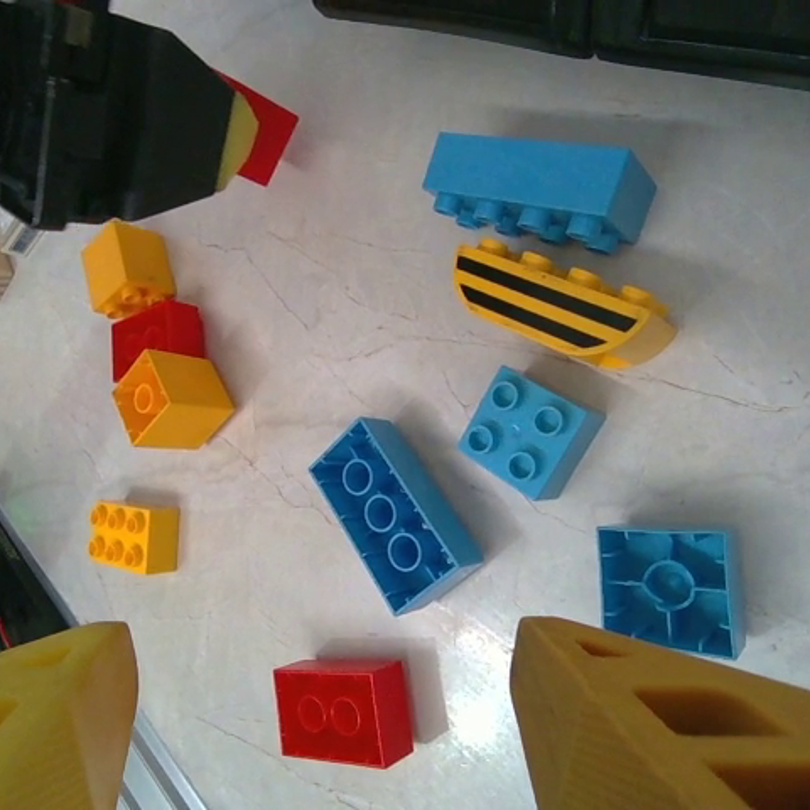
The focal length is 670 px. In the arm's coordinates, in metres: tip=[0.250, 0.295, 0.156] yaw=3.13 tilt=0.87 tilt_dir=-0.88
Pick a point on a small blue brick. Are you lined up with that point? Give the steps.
Small blue brick: pixel (669, 581)
Going straight down, the gripper lands at: (605, 576)
Gap right in the picture ≈ 0.020 m
Gap up in the picture ≈ 0.000 m
Picture right, in the arm's axes = (cos(yaw), sin(yaw)) = (cos(3.13), sin(3.13)) = (-1.000, 0.012)
Picture up, in the arm's axes = (-sin(yaw), cos(yaw)) = (-0.012, -1.000)
Move = gap right · picture right + gap up · picture up = 0.020 · (-1.000, 0.012) + 0.000 · (-0.012, -1.000) = (-0.020, 0.000) m
Goal = tip + move = (0.250, 0.295) + (-0.020, 0.000) = (0.230, 0.295) m
Distance to move = √((-0.020)² + 0.000²) = 0.02000 m
Lined up (within 0.02 m)? 0.02000 ≥ 0.02, so no
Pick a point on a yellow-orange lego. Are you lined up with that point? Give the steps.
Yellow-orange lego: pixel (572, 313)
Going straight down, the gripper lands at: (605, 576)
Gap right in the picture ≈ 0.006 m (measured parallel to the ground, though from here the point appears left of the landing spot)
Gap up in the picture ≈ 0.075 m
Picture right, in the arm's axes = (cos(yaw), sin(yaw)) = (cos(3.13), sin(3.13)) = (-1.000, 0.012)
Picture up, in the arm's axes = (-sin(yaw), cos(yaw)) = (-0.012, -1.000)
Move = gap right · picture right + gap up · picture up = 0.006 · (-1.000, 0.012) + 0.075 · (-0.012, -1.000) = (-0.007, -0.075) m
Goal = tip + move = (0.250, 0.295) + (-0.007, -0.075) = (0.243, 0.220) m
Distance to move = √((-0.007)² + (-0.075)²) = 0.075 m
Lined up (within 0.02 m)? 0.075 ≥ 0.02, so no
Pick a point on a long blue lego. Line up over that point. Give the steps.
Long blue lego: pixel (414, 547)
Going straight down, the gripper lands at: (605, 576)
Gap right in the picture ≈ -0.061 m
Gap up in the picture ≈ 0.008 m
Picture right, in the arm's axes = (cos(yaw), sin(yaw)) = (cos(3.13), sin(3.13)) = (-1.000, 0.012)
Picture up, in the arm's axes = (-sin(yaw), cos(yaw)) = (-0.012, -1.000)
Move = gap right · picture right + gap up · picture up = -0.061 · (-1.000, 0.012) + 0.008 · (-0.012, -1.000) = (0.061, -0.009) m
Goal = tip + move = (0.250, 0.295) + (0.061, -0.009) = (0.311, 0.286) m
Distance to move = √(0.061² + (-0.009)²) = 0.062 m
Lined up before moving (within 0.02 m)? 0.062 ≥ 0.02, so no
